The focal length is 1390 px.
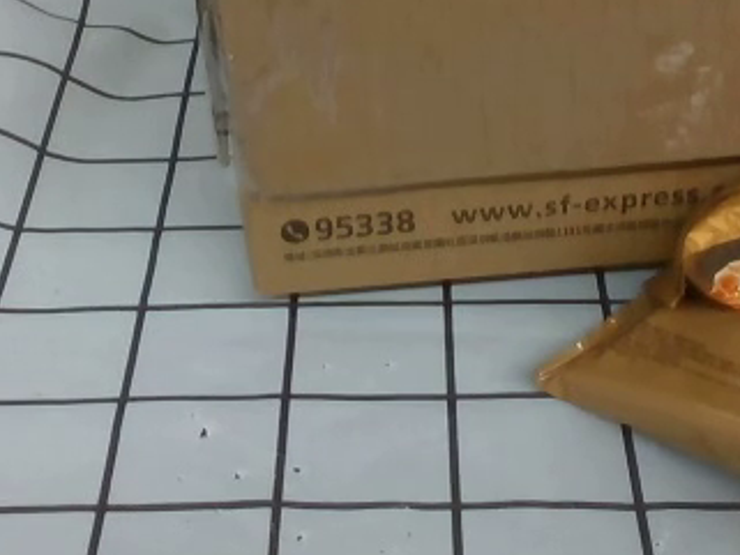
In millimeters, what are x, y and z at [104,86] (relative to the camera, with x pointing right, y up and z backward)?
(-104, 75, -541)

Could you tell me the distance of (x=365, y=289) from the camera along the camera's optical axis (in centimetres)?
43.9

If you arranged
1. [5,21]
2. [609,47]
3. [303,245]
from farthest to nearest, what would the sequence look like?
[5,21], [303,245], [609,47]

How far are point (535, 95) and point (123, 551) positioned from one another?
16.7 centimetres

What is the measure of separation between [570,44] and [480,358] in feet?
0.33

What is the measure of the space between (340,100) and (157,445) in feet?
0.37

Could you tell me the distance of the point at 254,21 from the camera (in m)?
0.36

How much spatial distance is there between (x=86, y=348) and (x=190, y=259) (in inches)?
2.00

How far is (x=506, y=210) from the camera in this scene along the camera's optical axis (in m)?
0.41

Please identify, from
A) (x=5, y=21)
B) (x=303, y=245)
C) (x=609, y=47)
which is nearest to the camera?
(x=609, y=47)

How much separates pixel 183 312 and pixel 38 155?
104mm

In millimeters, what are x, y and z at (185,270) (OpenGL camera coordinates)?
(-61, 2, -459)

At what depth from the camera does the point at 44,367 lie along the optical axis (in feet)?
1.40

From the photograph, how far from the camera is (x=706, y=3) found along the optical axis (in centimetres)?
37.0

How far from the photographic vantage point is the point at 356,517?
37.6 cm

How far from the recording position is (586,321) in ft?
1.41

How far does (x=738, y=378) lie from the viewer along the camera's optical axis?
14.63 inches

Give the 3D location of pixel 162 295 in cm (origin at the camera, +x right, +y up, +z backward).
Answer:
(-6.7, -0.6, -44.9)

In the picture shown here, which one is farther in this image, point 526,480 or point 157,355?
point 157,355

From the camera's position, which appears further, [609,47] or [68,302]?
[68,302]

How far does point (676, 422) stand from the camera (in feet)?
1.23

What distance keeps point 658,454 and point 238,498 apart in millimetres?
116

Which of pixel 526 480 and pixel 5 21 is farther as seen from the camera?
pixel 5 21
